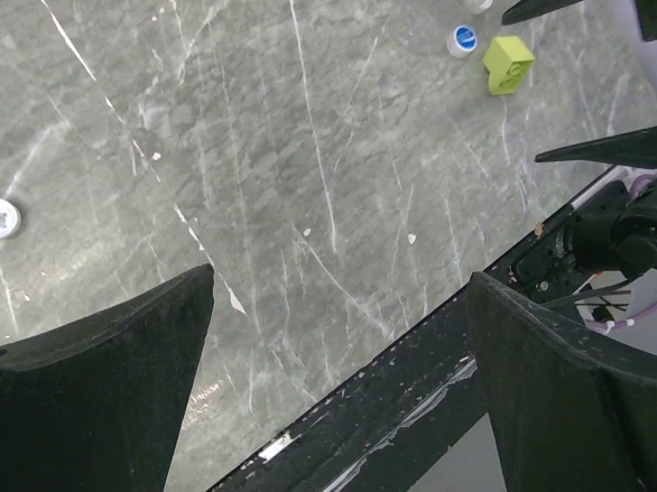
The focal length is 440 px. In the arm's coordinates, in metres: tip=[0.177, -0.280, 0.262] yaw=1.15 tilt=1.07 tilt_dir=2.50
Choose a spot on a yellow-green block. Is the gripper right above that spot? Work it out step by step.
Yellow-green block: at (509, 59)
Going straight down, the gripper lands at: (244, 285)
Error right in the image ≈ 0.249 m
Error up in the image ≈ 0.235 m
Image right, in the arm's axes = (cos(yaw), sin(yaw)) = (cos(1.15), sin(1.15)) = (0.408, 0.913)
Image up, in the arm's axes = (-sin(yaw), cos(yaw)) = (-0.913, 0.408)
Move = error right · image right + error up · image up = 0.249 · (0.408, 0.913) + 0.235 · (-0.913, 0.408) = (-0.113, 0.323) m
Goal = tip + move = (0.177, -0.280) + (-0.113, 0.323) = (0.064, 0.043) m
Distance to move = √((-0.113)² + 0.323²) = 0.342 m
Lined up (within 0.02 m)? 0.342 ≥ 0.02, so no
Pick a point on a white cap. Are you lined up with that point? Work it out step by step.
White cap: at (462, 40)
Going straight down, the gripper lands at: (244, 285)
Error right in the image ≈ 0.209 m
Error up in the image ≈ 0.262 m
Image right, in the arm's axes = (cos(yaw), sin(yaw)) = (cos(1.15), sin(1.15)) = (0.408, 0.913)
Image up, in the arm's axes = (-sin(yaw), cos(yaw)) = (-0.913, 0.408)
Move = error right · image right + error up · image up = 0.209 · (0.408, 0.913) + 0.262 · (-0.913, 0.408) = (-0.154, 0.298) m
Goal = tip + move = (0.177, -0.280) + (-0.154, 0.298) = (0.023, 0.018) m
Distance to move = √((-0.154)² + 0.298²) = 0.335 m
Lined up (within 0.02 m)? 0.335 ≥ 0.02, so no
